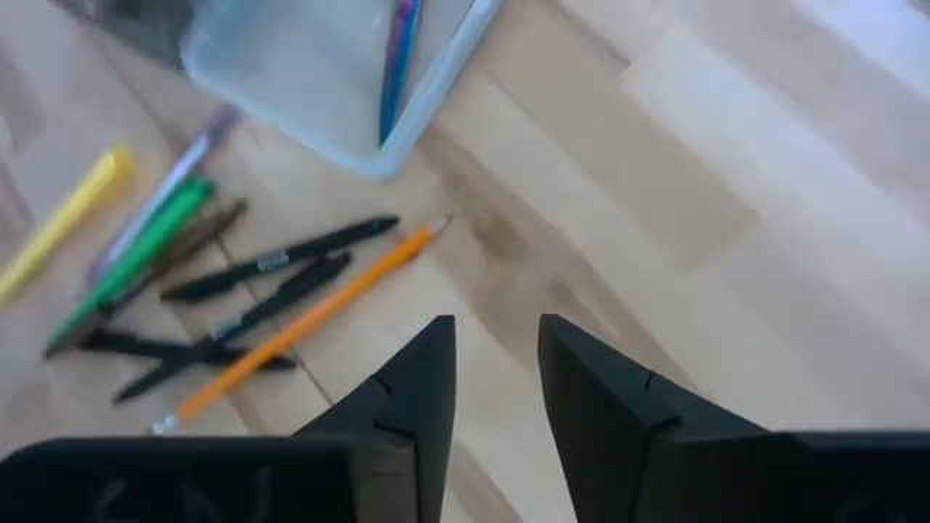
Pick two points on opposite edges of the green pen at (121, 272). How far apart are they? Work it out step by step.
Real size ≈ 14.0 cm
Opposite edges: (47, 355), (206, 179)
Size in the image = √((206 − 47)² + (355 − 179)²) = 237 px
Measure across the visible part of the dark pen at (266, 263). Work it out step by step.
Real size ≈ 13.8 cm
Opposite edges: (169, 300), (396, 216)
Size in the image = √((396 − 169)² + (300 − 216)²) = 242 px
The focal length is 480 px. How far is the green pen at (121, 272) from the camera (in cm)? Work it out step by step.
Distance = focal length × real size ÷ size in the image = 480 × 14.0 ÷ 237 = 28.4 cm
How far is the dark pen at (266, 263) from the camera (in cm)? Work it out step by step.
Distance = focal length × real size ÷ size in the image = 480 × 13.8 ÷ 242 = 27.4 cm
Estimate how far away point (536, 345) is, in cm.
22.9
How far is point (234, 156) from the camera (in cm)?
27.9
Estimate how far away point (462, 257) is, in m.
0.24
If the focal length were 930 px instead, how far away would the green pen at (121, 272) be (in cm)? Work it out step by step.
Distance = focal length × real size ÷ size in the image = 930 × 14.0 ÷ 237 = 54.9 cm
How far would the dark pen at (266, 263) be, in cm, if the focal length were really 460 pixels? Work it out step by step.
Distance = focal length × real size ÷ size in the image = 460 × 13.8 ÷ 242 = 26.2 cm
